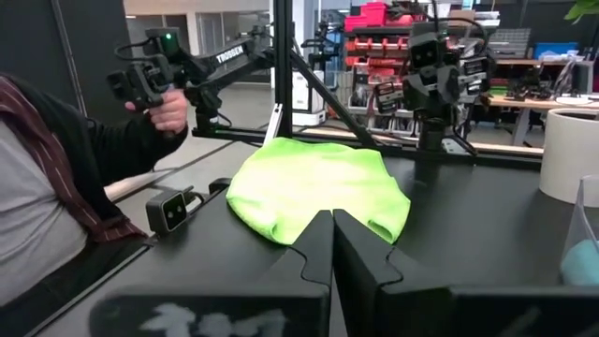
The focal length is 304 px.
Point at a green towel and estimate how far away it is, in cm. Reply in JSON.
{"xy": [318, 188], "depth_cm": 52.7}
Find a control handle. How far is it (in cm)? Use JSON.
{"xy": [169, 134], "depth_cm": 64.8}
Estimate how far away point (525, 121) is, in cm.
234.1
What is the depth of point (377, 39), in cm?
221.3
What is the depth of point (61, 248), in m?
0.584
